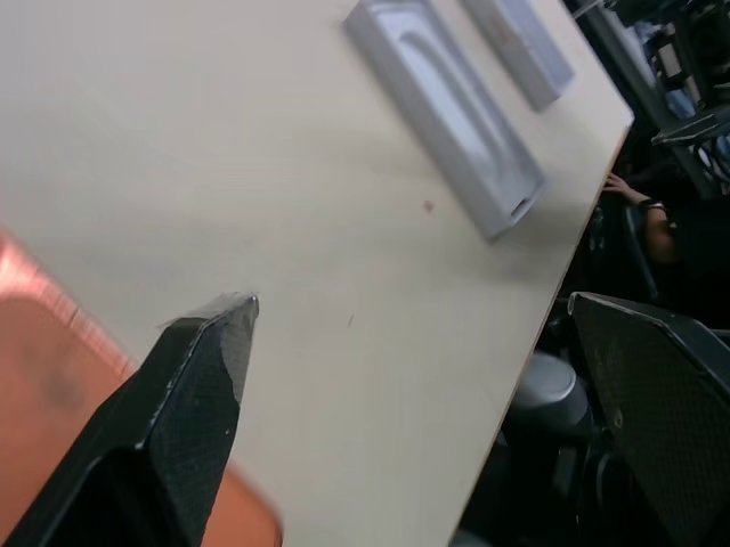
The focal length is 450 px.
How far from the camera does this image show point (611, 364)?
89mm

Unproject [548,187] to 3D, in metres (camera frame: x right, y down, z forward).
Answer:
(0.151, -0.073, 0.369)

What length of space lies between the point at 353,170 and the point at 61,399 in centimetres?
16.6

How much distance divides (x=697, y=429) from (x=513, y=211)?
268 millimetres

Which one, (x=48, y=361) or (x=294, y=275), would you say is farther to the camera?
(x=294, y=275)

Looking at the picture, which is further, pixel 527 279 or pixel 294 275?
pixel 527 279

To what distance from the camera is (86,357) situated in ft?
0.438

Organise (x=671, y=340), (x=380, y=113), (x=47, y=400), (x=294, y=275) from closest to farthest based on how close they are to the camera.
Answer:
(x=671, y=340)
(x=47, y=400)
(x=294, y=275)
(x=380, y=113)

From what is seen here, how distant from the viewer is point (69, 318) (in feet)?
0.443

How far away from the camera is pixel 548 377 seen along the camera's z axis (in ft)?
1.621

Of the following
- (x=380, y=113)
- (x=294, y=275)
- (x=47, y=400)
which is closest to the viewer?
(x=47, y=400)

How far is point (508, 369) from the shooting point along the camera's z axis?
0.869 feet

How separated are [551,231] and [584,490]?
0.680 ft

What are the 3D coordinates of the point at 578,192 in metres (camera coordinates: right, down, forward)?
(0.195, -0.076, 0.407)

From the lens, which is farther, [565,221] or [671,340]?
[565,221]

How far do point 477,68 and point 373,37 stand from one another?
0.389 feet

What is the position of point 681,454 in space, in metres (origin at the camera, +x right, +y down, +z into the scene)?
(0.049, 0.028, 0.068)

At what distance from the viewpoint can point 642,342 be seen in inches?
3.05

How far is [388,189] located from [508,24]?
0.279 m

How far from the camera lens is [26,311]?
0.420 ft

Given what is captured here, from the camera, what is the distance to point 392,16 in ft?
0.996

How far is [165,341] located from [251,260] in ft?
0.381

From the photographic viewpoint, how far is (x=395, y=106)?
28.0 cm
